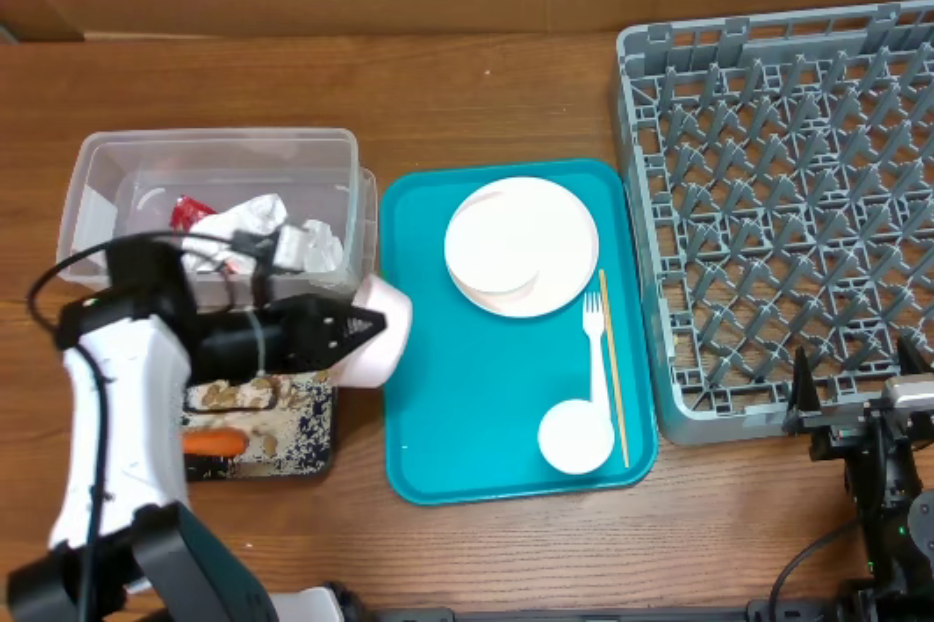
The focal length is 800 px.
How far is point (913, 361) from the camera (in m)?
0.73
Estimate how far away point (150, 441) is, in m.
0.47
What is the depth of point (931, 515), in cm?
59.3
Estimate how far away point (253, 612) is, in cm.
45.7
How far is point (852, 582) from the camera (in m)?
0.71
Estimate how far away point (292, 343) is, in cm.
66.1
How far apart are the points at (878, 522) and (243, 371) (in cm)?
54.3
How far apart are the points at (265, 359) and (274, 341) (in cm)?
1.6
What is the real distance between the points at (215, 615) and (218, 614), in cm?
0.2
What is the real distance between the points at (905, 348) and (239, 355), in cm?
58.8
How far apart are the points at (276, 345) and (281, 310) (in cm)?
3.0
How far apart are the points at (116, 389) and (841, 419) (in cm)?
55.5
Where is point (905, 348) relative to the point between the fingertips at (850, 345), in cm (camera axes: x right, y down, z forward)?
4.7, 0.3, -1.0
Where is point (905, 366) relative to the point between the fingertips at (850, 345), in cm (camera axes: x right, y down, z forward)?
5.0, 2.0, -0.3
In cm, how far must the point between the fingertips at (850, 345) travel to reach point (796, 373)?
5.8
